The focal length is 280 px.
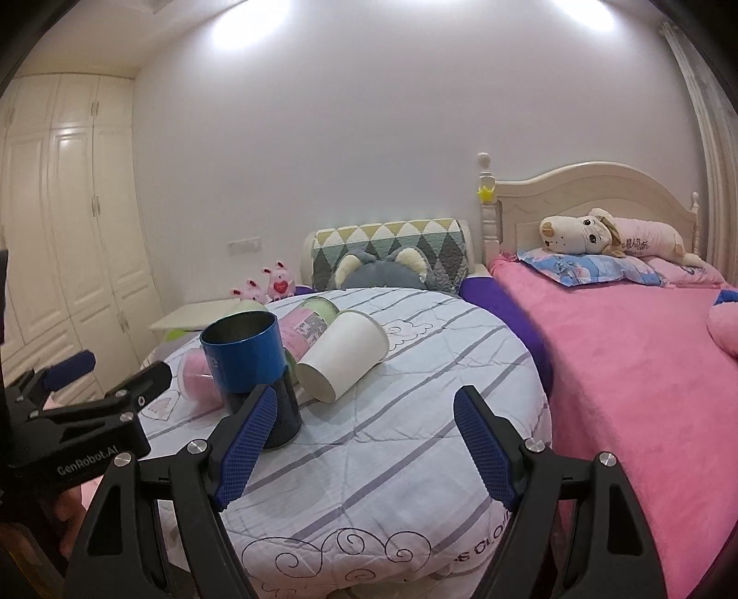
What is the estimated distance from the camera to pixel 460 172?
3.662 ft

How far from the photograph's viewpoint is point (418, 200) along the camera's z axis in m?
1.210

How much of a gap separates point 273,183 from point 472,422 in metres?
1.477

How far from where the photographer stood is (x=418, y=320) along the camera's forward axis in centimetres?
42.0

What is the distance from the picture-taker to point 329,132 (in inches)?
44.82

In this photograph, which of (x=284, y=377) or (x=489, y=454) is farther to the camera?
(x=284, y=377)

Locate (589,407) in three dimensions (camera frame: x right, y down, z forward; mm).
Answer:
(416, 169, 382)

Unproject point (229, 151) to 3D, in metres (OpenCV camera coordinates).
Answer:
(-0.734, -0.898, 1.245)

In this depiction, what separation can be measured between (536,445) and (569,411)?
549 millimetres

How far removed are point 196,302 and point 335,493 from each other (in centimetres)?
189.6

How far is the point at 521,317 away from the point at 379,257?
2.086 feet

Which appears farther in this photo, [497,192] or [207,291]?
[207,291]

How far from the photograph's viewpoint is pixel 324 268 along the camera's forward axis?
3.949ft

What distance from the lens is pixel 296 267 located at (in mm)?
1372

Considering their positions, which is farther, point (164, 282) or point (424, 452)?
point (164, 282)

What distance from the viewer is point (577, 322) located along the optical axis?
23.46 inches

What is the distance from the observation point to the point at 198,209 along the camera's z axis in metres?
1.419

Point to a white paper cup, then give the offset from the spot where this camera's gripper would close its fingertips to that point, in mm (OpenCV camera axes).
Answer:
(344, 360), offset (-20, 6, 140)

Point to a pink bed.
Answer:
(646, 369)
